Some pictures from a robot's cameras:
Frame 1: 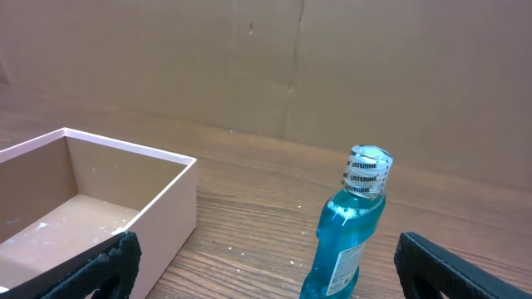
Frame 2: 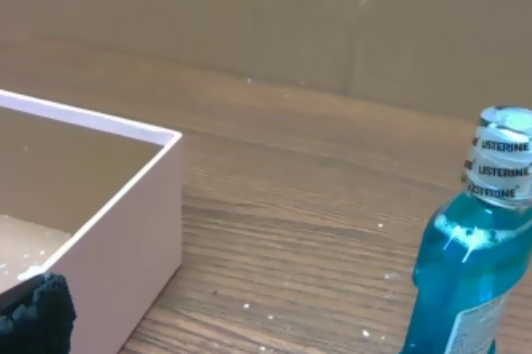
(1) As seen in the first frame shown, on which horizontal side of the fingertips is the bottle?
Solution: right
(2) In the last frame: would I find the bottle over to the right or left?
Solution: right
